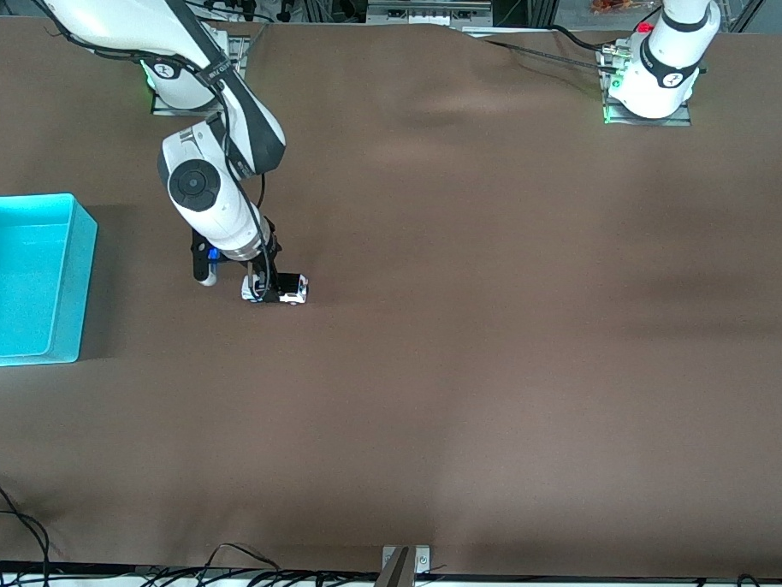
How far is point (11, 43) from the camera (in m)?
1.314
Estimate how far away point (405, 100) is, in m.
1.251
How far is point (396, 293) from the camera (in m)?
1.114
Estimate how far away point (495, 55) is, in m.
1.270
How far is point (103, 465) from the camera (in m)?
1.010
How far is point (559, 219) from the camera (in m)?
1.162
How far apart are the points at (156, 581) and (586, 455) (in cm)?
78.0
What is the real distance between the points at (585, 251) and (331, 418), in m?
0.607
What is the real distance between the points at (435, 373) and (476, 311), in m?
0.148
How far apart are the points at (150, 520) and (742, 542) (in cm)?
103.5
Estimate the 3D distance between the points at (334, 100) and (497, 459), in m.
0.848
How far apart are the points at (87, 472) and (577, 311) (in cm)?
96.0
